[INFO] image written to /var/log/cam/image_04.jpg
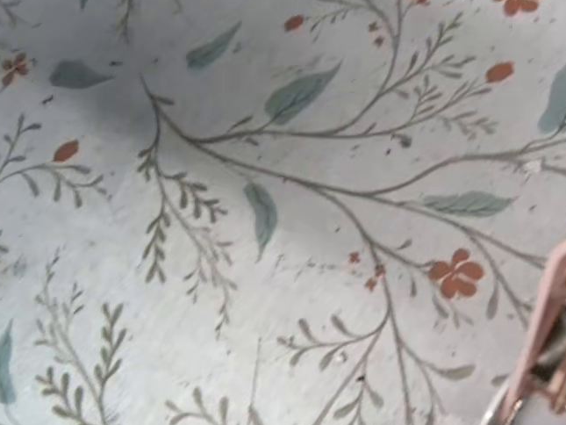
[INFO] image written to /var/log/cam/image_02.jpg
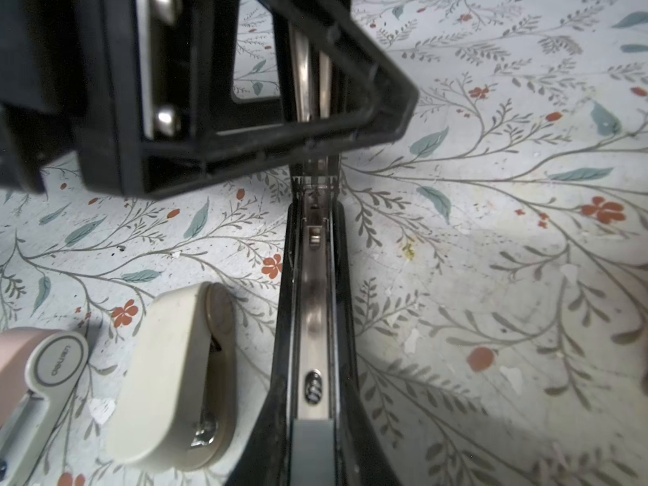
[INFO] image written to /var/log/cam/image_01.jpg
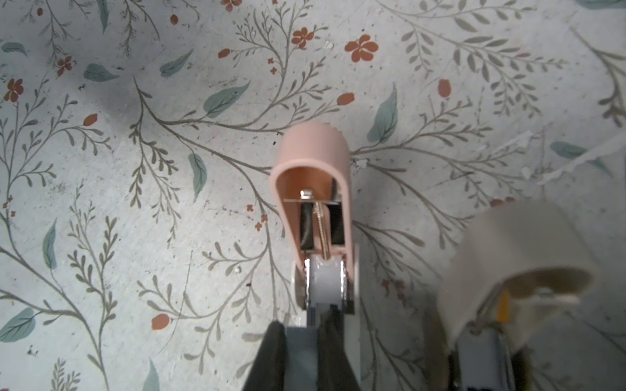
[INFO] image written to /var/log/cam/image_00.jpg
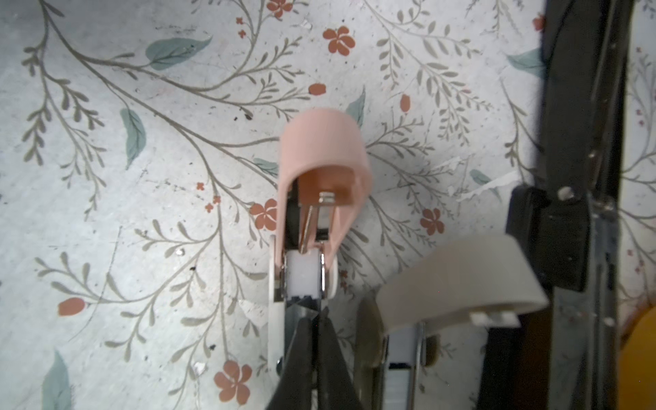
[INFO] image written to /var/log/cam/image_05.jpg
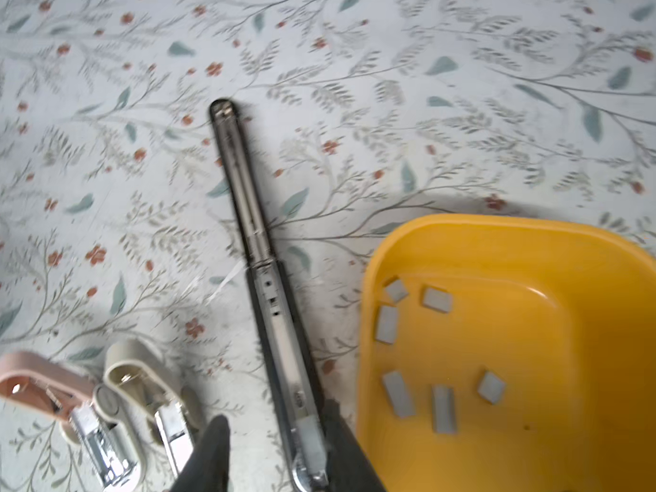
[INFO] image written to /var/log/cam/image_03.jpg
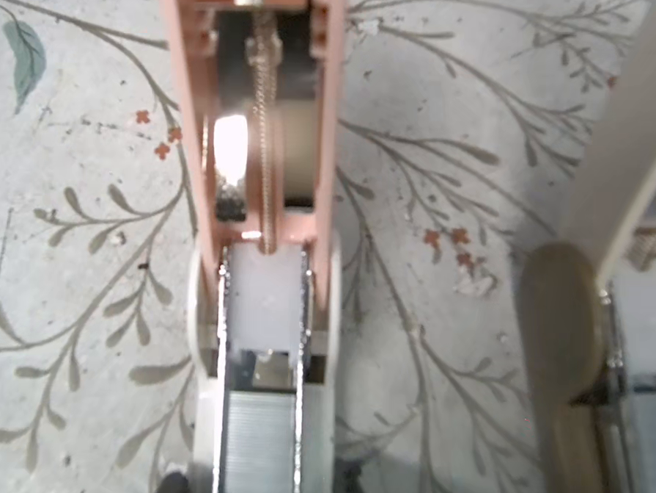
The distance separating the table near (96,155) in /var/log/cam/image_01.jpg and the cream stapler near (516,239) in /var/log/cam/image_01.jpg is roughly 21.5 centimeters.
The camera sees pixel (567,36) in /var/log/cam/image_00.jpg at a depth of 12.7 centimeters.
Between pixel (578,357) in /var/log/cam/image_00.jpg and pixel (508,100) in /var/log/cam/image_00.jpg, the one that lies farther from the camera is pixel (508,100) in /var/log/cam/image_00.jpg.
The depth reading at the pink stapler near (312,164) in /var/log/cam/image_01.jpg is 6.8 centimeters.
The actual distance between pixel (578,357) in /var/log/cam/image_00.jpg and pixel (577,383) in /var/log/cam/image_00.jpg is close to 0.9 centimeters.
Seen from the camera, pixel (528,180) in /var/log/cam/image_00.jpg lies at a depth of 13.4 centimeters.
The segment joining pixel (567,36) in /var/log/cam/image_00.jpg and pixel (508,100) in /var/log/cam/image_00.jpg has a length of 4.0 centimeters.
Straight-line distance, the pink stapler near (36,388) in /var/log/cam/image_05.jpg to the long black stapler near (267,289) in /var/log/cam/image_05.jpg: 15.2 centimeters.
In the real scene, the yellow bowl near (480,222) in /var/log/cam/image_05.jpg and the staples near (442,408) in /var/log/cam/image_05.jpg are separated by 11.3 centimeters, point to point.
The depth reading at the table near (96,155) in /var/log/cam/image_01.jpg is 16.9 centimeters.
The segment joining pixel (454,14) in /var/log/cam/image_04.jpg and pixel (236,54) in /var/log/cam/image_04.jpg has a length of 8.4 centimeters.
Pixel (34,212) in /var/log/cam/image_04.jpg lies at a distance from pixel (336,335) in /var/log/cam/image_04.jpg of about 13.4 centimeters.
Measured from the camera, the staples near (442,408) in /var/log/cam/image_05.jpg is 22.0 centimeters away.
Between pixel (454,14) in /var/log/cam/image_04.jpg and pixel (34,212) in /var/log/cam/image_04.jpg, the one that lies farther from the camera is pixel (34,212) in /var/log/cam/image_04.jpg.
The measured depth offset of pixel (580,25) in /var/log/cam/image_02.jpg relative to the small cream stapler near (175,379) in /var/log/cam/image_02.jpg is 12.4 centimeters.
